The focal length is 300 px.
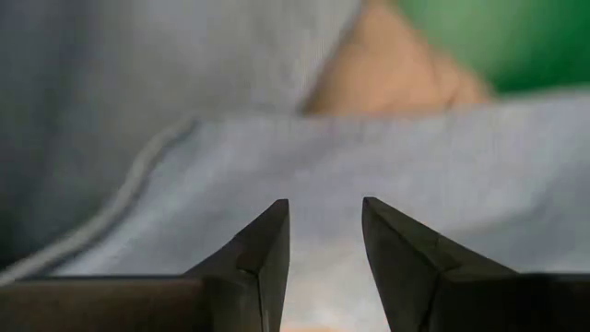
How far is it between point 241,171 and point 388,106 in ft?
0.341

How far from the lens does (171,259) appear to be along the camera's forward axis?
0.744 feet

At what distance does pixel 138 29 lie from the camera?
188mm

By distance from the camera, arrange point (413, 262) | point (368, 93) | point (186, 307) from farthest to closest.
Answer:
1. point (368, 93)
2. point (413, 262)
3. point (186, 307)

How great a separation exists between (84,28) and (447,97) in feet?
0.767

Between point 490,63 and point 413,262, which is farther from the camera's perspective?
point 490,63

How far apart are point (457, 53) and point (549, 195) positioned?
0.108 m

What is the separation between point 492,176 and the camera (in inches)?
7.53

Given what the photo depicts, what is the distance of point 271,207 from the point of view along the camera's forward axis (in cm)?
9.5

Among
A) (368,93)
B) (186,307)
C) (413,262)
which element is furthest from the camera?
(368,93)

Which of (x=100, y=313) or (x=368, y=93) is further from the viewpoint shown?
(x=368, y=93)

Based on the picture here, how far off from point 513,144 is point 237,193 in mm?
181

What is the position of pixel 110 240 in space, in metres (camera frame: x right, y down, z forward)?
(-0.139, 0.055, 0.225)

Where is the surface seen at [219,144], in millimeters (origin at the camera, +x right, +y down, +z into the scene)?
(-49, -15, 198)

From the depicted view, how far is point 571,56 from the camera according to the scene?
0.166 m

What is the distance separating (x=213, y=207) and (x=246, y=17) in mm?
129

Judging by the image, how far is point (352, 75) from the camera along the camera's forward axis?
0.554ft

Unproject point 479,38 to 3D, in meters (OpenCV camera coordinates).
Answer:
(0.107, -0.074, 0.171)

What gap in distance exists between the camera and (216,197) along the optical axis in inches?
8.49

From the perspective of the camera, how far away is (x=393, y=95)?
0.170 m

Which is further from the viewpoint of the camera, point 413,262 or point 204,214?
point 204,214

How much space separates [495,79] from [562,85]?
0.117ft

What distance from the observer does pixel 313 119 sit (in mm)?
182
